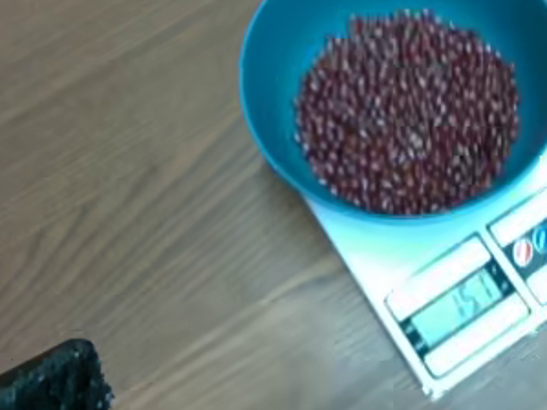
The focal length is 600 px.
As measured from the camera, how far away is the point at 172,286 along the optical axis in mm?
390

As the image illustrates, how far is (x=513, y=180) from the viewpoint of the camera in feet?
0.84

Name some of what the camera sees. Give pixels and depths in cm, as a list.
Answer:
- deep round blue bowl (268, 53): 32.8 cm
- flat white kitchen scale (540, 246): 32.7 cm

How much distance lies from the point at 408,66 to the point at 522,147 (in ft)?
0.27

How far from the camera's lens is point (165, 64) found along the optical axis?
0.44m

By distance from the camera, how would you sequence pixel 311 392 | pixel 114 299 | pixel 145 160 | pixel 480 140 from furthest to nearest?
pixel 145 160, pixel 114 299, pixel 311 392, pixel 480 140

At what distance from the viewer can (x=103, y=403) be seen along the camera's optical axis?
4.23 inches

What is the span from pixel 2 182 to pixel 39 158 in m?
0.03

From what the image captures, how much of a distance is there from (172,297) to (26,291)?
0.308ft

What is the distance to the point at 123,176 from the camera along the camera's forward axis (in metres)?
0.42

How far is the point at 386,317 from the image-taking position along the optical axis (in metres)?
0.34

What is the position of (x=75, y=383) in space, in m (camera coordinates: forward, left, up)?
(0.097, 0.028, -0.026)

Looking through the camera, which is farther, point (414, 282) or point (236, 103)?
point (236, 103)

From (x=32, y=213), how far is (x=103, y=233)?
2.08 inches

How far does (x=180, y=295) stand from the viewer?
0.39 m

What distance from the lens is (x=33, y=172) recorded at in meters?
0.44

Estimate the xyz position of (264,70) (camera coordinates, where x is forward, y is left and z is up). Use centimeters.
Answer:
(32.8, 0.4, 7.3)

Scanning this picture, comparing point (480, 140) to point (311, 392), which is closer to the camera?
point (480, 140)
